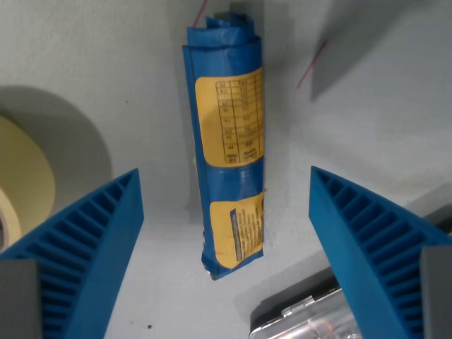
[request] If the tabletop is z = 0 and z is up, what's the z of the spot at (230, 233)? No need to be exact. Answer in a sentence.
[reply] It's 0.03 m up.
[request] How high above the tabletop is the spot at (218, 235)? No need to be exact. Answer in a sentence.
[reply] Its height is 0.03 m.
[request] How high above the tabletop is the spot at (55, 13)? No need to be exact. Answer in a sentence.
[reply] Its height is 0.00 m.
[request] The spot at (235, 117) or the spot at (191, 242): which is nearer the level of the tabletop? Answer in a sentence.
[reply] The spot at (191, 242) is lower.
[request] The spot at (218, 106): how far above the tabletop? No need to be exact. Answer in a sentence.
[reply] It's 0.03 m up.
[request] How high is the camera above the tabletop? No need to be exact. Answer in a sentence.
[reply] It's 0.23 m up.
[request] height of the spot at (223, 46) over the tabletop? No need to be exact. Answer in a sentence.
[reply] It's 0.03 m up.
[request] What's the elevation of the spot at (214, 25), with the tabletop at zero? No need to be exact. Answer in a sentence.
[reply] Its height is 0.02 m.
